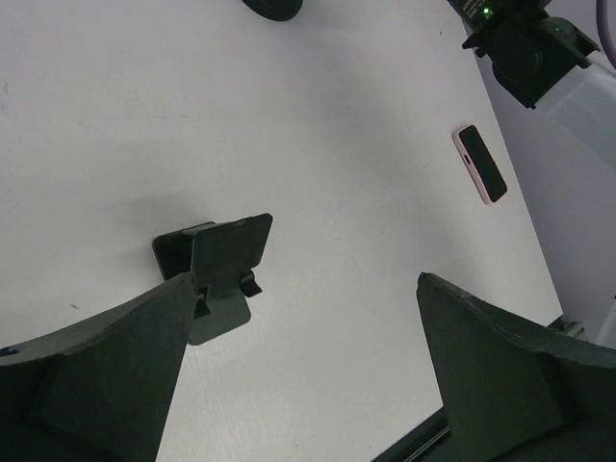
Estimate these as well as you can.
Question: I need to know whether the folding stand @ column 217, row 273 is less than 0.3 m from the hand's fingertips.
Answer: yes

